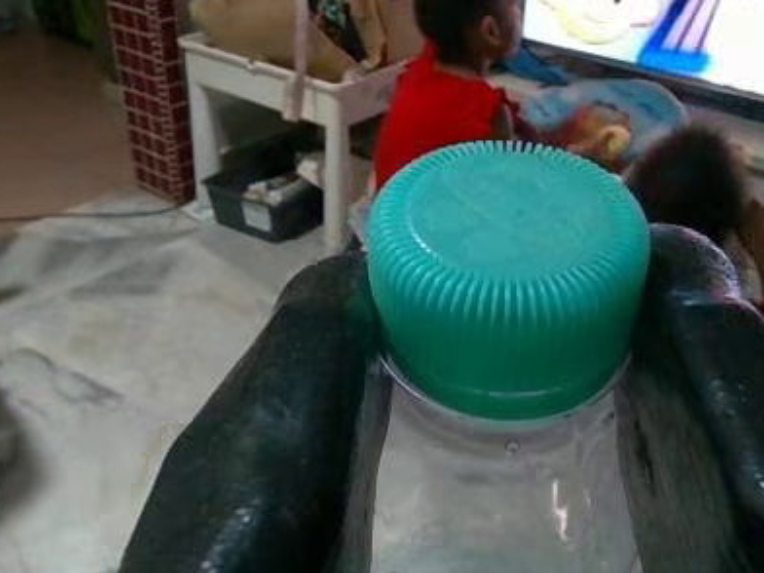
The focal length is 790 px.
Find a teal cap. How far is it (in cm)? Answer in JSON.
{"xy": [507, 275], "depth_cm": 7.3}
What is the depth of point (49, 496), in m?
1.066
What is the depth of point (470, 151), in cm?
9.3
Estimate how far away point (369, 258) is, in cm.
8.4
